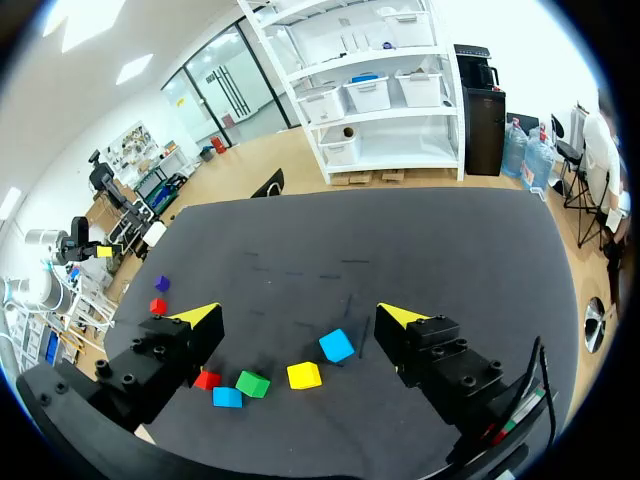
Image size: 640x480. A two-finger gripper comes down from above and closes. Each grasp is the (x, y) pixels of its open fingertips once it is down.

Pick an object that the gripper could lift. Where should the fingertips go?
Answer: [[321, 358], [358, 338]]

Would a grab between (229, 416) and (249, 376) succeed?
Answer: No

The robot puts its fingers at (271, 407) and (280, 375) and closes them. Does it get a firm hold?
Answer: No

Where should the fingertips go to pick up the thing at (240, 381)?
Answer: [[248, 407], [267, 362]]

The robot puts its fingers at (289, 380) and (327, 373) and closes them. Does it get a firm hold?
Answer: Yes

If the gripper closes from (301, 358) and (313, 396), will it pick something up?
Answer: Yes

